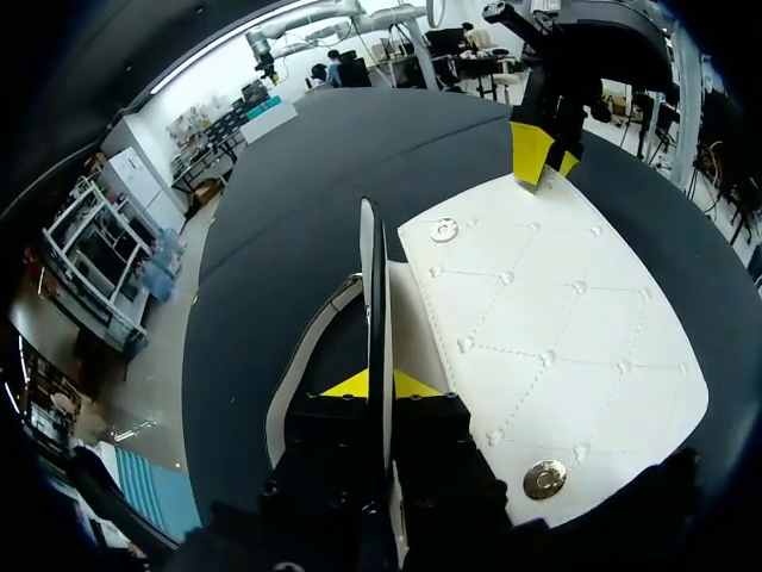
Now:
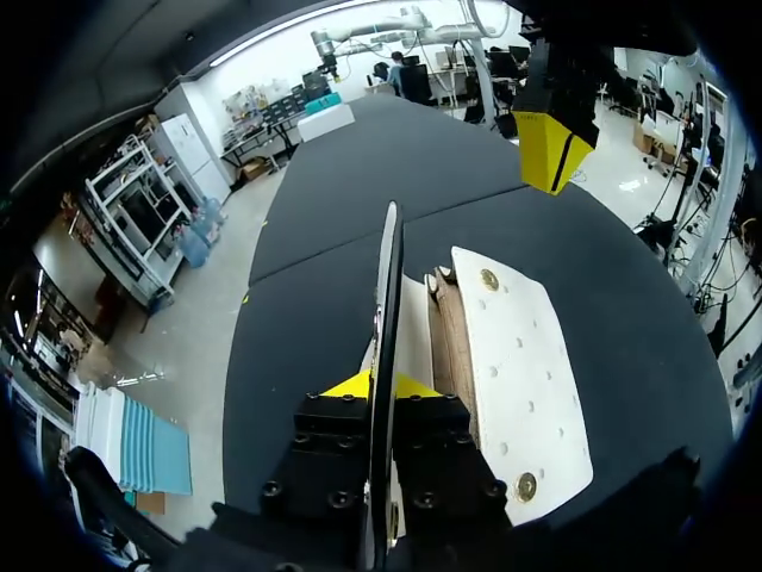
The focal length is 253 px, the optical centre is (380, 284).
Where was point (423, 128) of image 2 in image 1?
[368, 101]
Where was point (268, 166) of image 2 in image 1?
[218, 186]
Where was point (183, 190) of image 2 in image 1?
[139, 224]
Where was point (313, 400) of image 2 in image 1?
on the gripper
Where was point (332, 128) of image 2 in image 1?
[276, 125]
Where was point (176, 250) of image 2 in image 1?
[142, 288]
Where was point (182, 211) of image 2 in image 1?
[141, 247]
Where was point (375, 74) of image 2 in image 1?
[313, 76]
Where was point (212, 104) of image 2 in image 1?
[156, 133]
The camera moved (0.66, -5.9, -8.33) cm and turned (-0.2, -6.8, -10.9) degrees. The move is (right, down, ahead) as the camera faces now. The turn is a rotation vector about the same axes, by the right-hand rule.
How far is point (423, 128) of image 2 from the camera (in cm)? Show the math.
In image 1: (368, 101)
Lens distortion: too large to triangulate
Estimated depth ~ 79.0 cm
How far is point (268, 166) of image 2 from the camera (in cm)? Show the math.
In image 1: (218, 186)
Lens distortion: too large to triangulate
Estimated depth ~ 421.8 cm
